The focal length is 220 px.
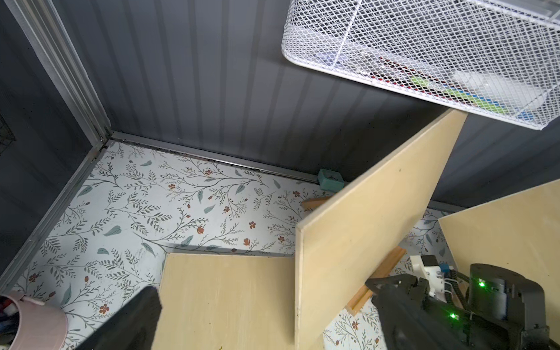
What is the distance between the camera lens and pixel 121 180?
50.5 cm

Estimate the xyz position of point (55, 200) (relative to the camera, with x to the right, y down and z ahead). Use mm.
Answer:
(-521, 55, 489)

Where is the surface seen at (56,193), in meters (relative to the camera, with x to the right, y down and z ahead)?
(-0.519, 0.041, 0.490)

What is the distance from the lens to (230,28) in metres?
0.38

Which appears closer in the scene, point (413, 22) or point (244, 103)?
point (413, 22)

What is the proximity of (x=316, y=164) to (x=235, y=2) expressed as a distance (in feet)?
1.33

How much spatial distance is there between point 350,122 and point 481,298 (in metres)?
0.35

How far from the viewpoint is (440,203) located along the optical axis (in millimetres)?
708

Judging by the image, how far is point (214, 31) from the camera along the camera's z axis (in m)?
0.38

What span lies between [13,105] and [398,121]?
2.428ft

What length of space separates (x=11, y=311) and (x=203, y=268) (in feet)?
0.86

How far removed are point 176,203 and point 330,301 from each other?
1.220 feet

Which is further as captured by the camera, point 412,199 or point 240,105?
point 240,105

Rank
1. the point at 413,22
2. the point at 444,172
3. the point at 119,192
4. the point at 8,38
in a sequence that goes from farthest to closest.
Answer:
the point at 444,172 → the point at 119,192 → the point at 8,38 → the point at 413,22

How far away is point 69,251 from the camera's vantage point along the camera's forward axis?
0.41 meters

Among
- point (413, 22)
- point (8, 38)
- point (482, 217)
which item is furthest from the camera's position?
point (482, 217)

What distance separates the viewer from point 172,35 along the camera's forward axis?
389 millimetres

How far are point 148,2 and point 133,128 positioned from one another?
32.6cm

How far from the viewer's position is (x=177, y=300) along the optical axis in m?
0.41

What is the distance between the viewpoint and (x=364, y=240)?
32.9 cm

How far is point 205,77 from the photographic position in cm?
45.0

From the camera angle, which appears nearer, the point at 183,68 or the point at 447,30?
the point at 447,30

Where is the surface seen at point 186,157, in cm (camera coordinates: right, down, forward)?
(-24.7, -4.3, 57.8)
